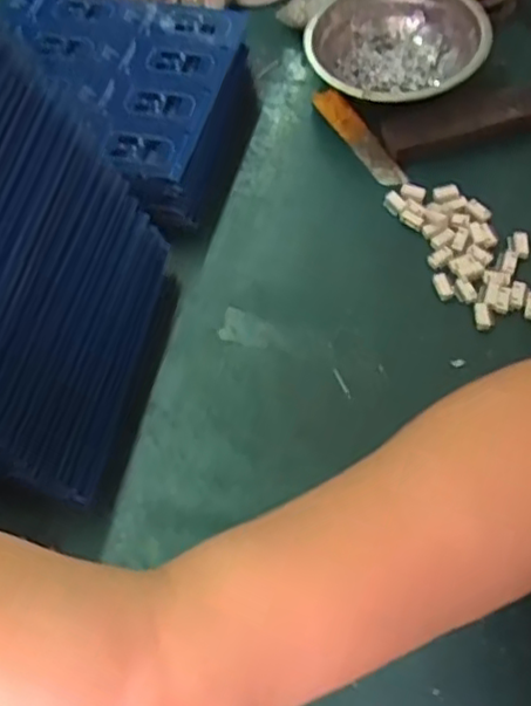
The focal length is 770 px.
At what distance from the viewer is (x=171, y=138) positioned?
48.4cm

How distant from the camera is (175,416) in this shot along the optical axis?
0.447 m

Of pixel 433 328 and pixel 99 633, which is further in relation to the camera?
pixel 433 328

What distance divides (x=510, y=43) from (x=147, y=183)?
31.2 cm

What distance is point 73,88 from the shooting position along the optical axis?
0.520 meters

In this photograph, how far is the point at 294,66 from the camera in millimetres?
591

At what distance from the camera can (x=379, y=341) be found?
45.5 centimetres

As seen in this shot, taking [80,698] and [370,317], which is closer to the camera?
[80,698]

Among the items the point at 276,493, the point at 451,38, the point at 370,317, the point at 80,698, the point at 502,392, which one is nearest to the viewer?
the point at 80,698

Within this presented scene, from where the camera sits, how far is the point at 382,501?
252 mm

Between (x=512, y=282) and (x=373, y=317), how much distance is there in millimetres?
88

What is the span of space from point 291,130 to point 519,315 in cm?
21.9

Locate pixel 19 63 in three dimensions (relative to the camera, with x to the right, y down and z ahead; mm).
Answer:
(-117, -138, 361)

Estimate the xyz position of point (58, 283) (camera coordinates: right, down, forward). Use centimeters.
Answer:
(-10.4, -3.5, 38.8)

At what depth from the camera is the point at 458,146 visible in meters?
0.503

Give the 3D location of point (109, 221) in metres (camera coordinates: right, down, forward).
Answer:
(-0.086, -0.073, 0.425)

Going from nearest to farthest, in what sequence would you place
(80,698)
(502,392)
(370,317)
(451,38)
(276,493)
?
(80,698) → (502,392) → (276,493) → (370,317) → (451,38)

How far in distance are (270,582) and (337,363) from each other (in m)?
0.247

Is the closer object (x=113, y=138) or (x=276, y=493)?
(x=276, y=493)

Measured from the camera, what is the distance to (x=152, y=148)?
483 millimetres

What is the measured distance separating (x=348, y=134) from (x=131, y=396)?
24.8cm

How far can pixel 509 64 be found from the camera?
559 millimetres

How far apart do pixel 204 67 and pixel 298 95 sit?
3.25 inches
